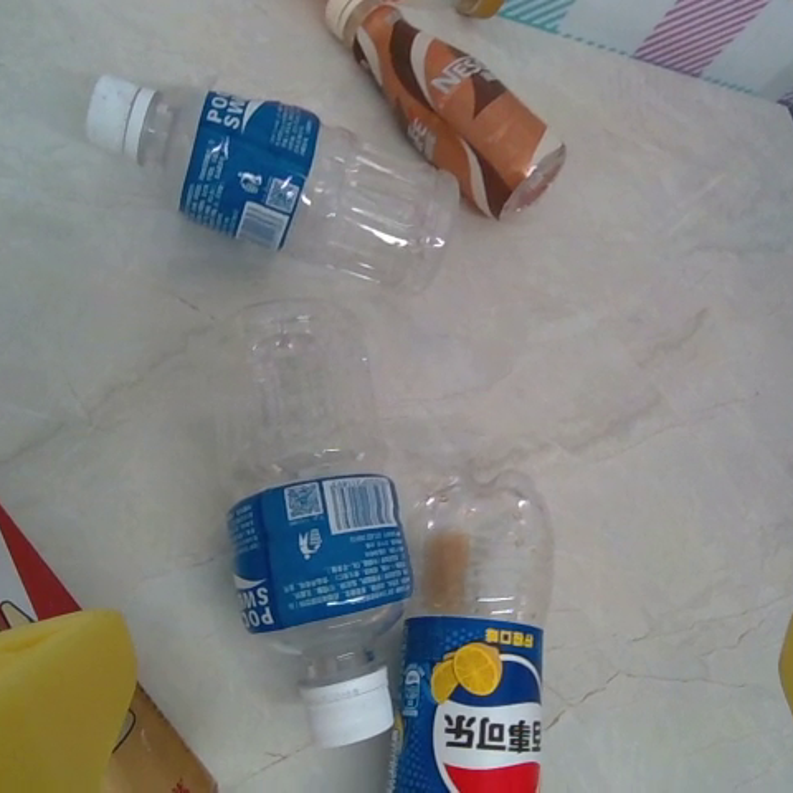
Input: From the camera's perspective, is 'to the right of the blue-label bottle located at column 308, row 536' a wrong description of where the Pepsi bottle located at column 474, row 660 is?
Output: no
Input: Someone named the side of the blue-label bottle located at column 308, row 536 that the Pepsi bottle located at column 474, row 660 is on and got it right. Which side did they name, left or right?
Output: right
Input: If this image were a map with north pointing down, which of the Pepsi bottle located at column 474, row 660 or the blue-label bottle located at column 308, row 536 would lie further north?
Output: the Pepsi bottle
